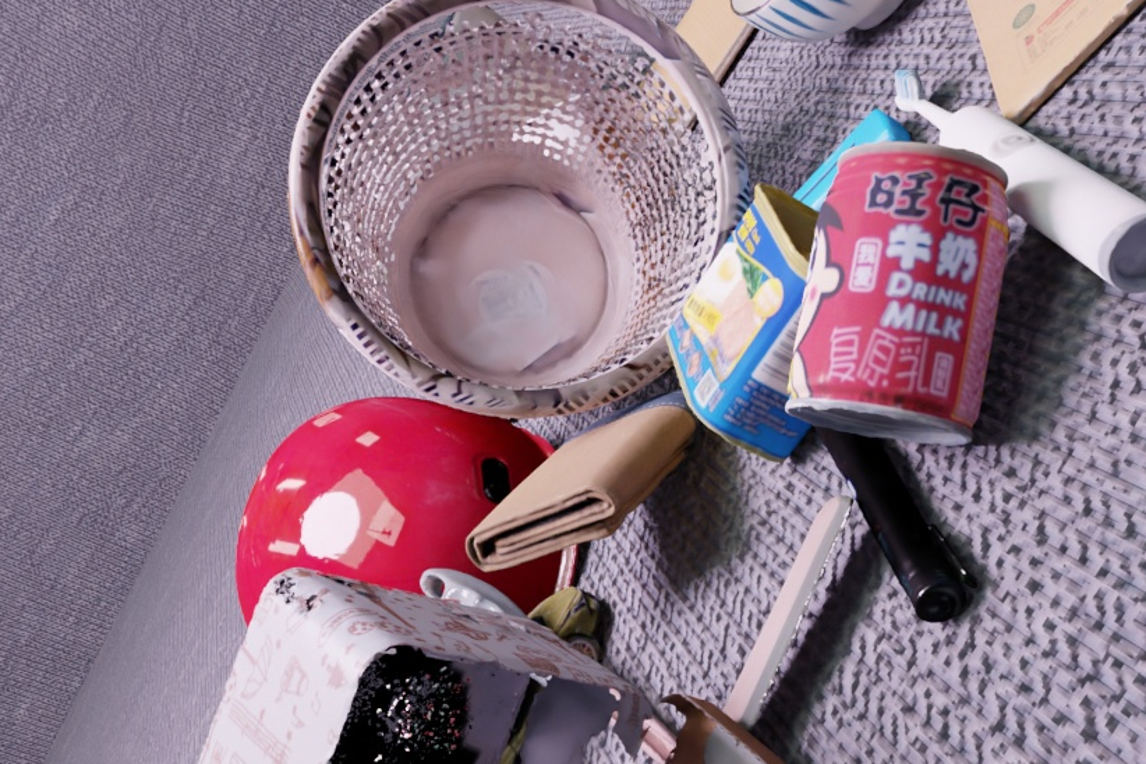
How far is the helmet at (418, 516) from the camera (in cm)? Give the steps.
Opposite edges: (235, 568), (571, 559)
Physical span ~ 20.0 cm
Apparent span = sqrt((571 - 235)**2 + (568 - 559)**2) = 336 px
Focal length ~ 1280 px
Depth = focal length * physical span / apparent span = 1280 * 20.0 / 336 = 76.2 cm
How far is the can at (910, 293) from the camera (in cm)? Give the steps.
Opposite edges: (930, 144), (878, 436)
Physical span ~ 10.4 cm
Apparent span = sqrt((930 - 878)**2 + (436 - 144)**2) = 297 px
Depth = focal length * physical span / apparent span = 1280 * 10.4 / 297 = 44.8 cm
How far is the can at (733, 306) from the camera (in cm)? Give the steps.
Opposite edges: (766, 185), (757, 455)
Physical span ~ 11.8 cm
Apparent span = sqrt((766 - 757)**2 + (455 - 185)**2) = 270 px
Depth = focal length * physical span / apparent span = 1280 * 11.8 / 270 = 55.9 cm
